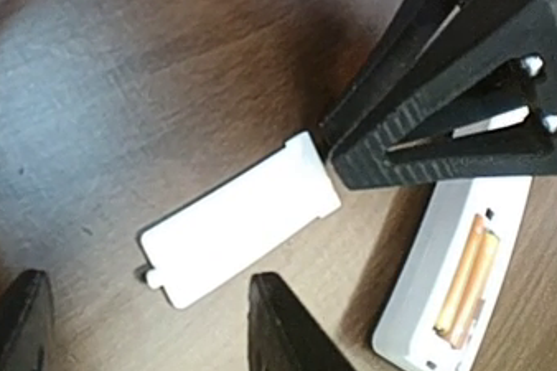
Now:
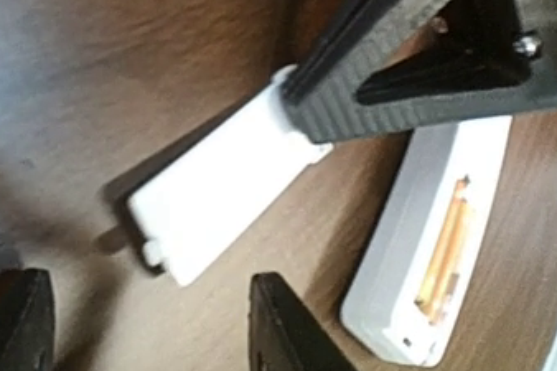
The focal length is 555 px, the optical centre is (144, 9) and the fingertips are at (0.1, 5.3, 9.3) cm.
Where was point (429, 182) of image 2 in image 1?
[448, 219]
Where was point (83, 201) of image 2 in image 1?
[129, 254]
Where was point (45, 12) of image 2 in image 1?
[94, 115]
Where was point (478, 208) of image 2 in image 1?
[504, 239]
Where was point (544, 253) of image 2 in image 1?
out of view
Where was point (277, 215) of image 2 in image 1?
[303, 255]
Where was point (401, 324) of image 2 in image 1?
[421, 349]
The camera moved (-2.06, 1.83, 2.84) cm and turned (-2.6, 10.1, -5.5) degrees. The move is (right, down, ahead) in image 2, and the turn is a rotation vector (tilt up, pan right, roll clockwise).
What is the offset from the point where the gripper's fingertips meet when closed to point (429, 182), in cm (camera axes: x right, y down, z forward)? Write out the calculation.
Match in image 1: (448, 219)
Lens distortion: too large to triangulate
Depth ≈ 14.8 cm
Right of the camera ≈ 8.7 cm
Down from the camera ≈ 5.2 cm
From the fingertips = (right, down, depth) - fingertips = (8.7, 5.2, 14.8) - (0.1, 5.3, 9.3) = (8.6, -0.1, 5.5) cm
Between the fingers? no
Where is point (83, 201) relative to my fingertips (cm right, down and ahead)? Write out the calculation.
Match in image 1: (129, 254)
Lens distortion: large, but it mostly cancels out here
Without the rotation = (129, 254) rotated by (2.6, -10.1, 5.5) degrees = (8, 223)
Parallax in x = 8 - 83 = -75 px
Pixels from centre = 8 - 144 = -136 px
Depth = (focal length · move right - pixels from centre · move ahead) / parallax = (555 · (-2.06) - (-136) · 2.84) / (-75) = (-1143.3 - (-386.24)) / (-75) = -757.06 / (-75) = 10.1 cm
Right of the camera ≈ -1.2 cm
Down from the camera ≈ 3.7 cm
From the fingertips = (right, down, depth) - fingertips = (-1.2, 3.7, 10.1) - (0.1, 5.3, 9.3) = (-1.3, -1.6, 0.8) cm
Between the fingers? maybe
